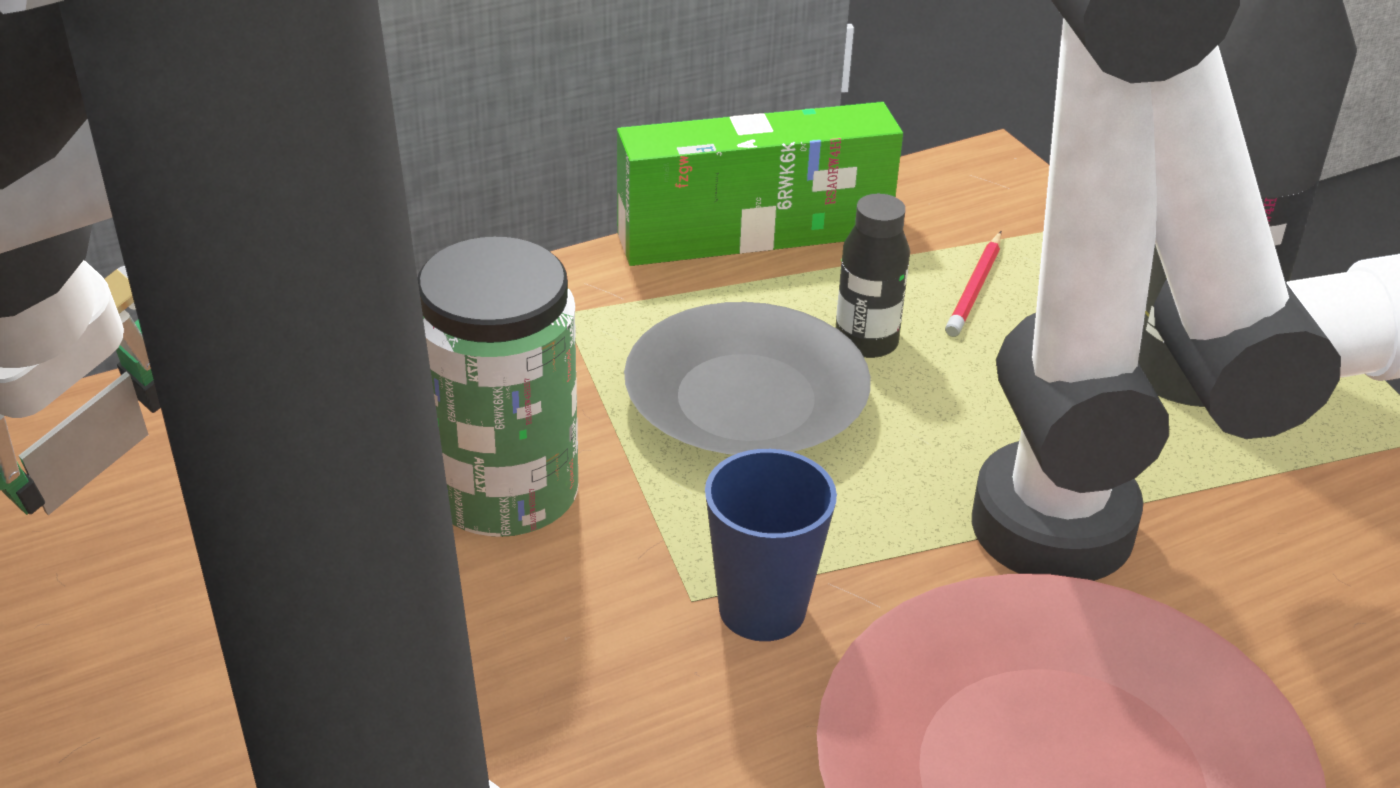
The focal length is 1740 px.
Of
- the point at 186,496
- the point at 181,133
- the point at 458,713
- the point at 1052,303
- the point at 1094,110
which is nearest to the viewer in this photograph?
the point at 181,133

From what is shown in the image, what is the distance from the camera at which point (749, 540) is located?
2.844 ft

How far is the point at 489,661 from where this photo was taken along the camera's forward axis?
2.983 feet

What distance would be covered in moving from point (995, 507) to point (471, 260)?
31.7 cm

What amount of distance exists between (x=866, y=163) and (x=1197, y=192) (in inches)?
15.23

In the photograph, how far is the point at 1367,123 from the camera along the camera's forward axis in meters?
2.67

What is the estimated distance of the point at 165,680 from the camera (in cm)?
89.3

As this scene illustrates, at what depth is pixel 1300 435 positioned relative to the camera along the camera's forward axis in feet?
3.51

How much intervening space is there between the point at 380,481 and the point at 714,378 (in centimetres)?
63.0

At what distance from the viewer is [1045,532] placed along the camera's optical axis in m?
0.94

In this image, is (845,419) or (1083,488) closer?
(1083,488)

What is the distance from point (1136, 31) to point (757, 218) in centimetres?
46.6

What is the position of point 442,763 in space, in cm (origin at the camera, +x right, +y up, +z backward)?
(-7.9, -11.4, -53.7)

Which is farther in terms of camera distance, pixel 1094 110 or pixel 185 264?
pixel 1094 110

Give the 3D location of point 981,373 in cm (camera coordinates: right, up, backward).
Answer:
(18.0, 1.3, -110.9)

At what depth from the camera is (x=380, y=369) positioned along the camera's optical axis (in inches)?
17.88

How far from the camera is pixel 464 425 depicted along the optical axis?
925 millimetres

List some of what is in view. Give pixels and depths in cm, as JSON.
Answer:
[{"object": "cup", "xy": [767, 563], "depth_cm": 87.7}, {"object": "box", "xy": [751, 181], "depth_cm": 117.0}]
